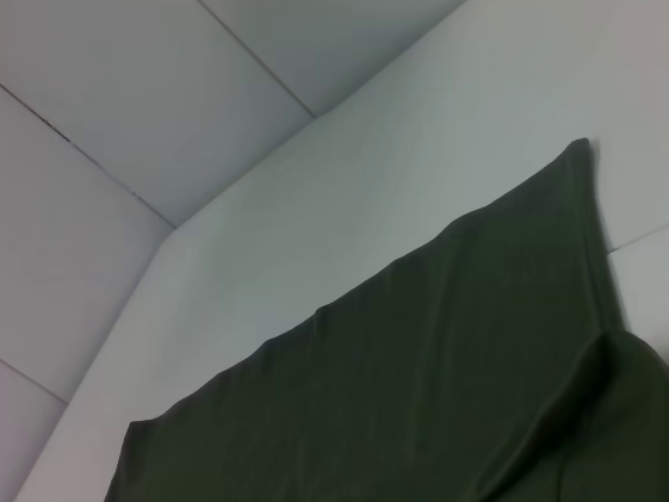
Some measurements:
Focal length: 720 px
In this image, the spot at pixel (407,116) is behind the spot at pixel (522,475) by roughly nineteen inches.
In this image, the spot at pixel (197,262) is behind the spot at pixel (594,146) by roughly twenty-three inches.
In this image, the spot at pixel (25,70) is behind the spot at pixel (168,338) by roughly eleven inches.
Straight-line distance, the spot at pixel (168,338) to the spot at pixel (25,70): twenty-two inches.
